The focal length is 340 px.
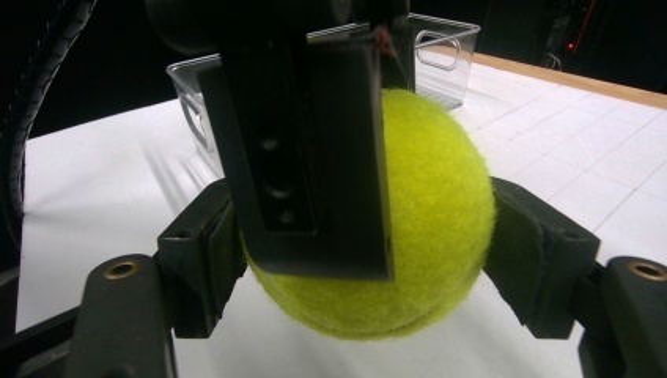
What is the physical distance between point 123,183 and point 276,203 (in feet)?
0.868

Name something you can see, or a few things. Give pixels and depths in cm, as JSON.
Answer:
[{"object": "tray", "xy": [441, 48], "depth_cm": 28.7}]

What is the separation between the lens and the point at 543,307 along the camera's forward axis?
0.227ft

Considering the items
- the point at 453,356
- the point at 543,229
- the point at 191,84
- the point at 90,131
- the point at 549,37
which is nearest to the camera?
the point at 543,229

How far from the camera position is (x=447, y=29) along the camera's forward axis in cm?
31.1

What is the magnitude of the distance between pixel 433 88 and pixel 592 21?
1598 millimetres

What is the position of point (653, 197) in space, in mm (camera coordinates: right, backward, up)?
(205, -217, -6)

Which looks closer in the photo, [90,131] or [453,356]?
[453,356]

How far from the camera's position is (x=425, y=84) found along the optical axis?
307 millimetres

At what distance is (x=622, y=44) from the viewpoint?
1.305 meters

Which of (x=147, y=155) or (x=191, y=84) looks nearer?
(x=191, y=84)

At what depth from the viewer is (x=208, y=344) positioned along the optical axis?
0.157 m

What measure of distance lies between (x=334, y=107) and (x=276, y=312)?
14.7cm

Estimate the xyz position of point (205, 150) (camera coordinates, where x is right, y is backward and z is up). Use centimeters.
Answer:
(-10.3, -27.5, 3.1)

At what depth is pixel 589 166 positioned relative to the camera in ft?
0.813

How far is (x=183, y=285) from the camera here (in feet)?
0.220

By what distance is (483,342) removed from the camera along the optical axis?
0.489 feet

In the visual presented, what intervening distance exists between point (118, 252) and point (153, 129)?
165 mm
